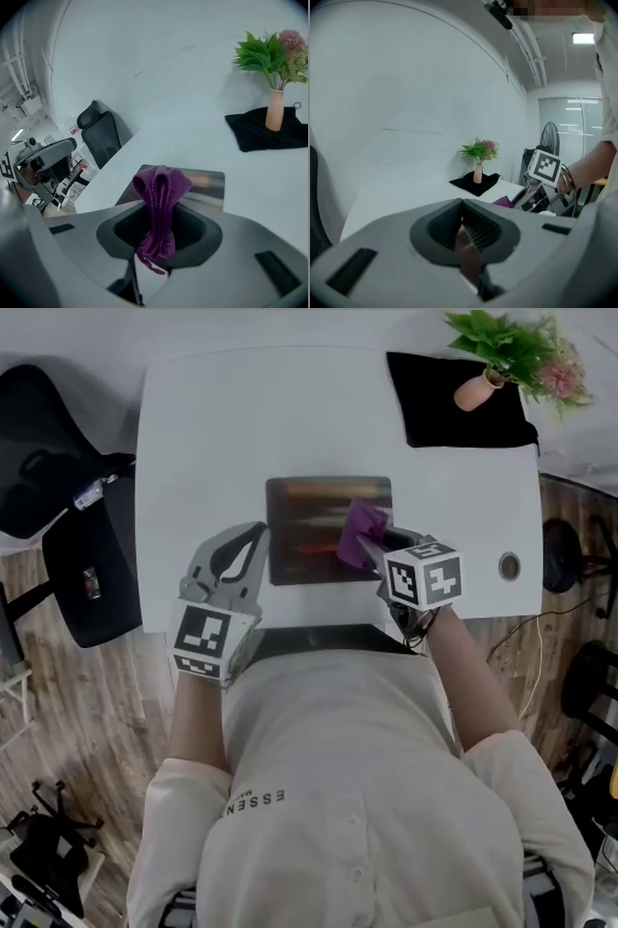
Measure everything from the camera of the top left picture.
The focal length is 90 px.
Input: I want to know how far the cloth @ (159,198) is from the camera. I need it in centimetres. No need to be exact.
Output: 8 centimetres
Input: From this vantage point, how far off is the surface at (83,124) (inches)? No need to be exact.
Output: 31 inches
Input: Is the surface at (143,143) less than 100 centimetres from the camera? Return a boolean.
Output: True
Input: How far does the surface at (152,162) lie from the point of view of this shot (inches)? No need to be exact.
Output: 12 inches
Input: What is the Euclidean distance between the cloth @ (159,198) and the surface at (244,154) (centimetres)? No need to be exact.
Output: 24 centimetres
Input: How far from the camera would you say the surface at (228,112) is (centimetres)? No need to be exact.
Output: 30 centimetres
